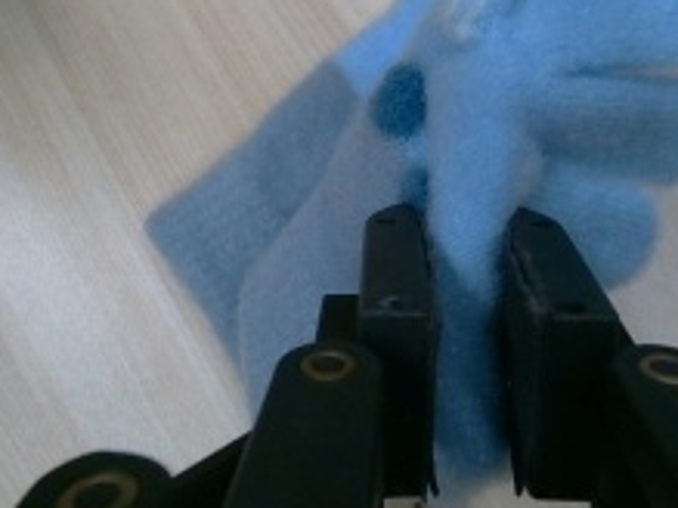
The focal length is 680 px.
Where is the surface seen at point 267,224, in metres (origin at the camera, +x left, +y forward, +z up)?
(0.019, 0.184, 0.008)

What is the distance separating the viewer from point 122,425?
0.599 feet

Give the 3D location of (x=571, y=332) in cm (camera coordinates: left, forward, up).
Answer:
(-2.3, 6.5, -0.8)

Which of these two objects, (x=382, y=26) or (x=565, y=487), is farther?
(x=382, y=26)

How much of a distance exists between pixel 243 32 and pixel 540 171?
5.08 inches

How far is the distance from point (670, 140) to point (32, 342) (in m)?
0.164

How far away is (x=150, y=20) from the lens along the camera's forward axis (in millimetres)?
193

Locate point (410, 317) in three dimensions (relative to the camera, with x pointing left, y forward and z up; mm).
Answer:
(-7, 65, -6)

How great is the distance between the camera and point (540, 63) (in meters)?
0.083

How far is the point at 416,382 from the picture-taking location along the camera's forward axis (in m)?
0.068

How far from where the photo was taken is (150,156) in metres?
0.189

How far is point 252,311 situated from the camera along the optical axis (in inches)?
6.75

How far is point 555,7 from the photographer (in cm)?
8.3

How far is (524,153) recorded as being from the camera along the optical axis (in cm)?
8.4

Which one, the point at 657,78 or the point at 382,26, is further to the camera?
the point at 382,26

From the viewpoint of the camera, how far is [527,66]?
0.083 meters

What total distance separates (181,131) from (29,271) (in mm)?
55

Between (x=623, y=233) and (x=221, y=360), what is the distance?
0.118 metres

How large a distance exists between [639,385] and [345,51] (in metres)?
0.147

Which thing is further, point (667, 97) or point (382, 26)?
point (382, 26)
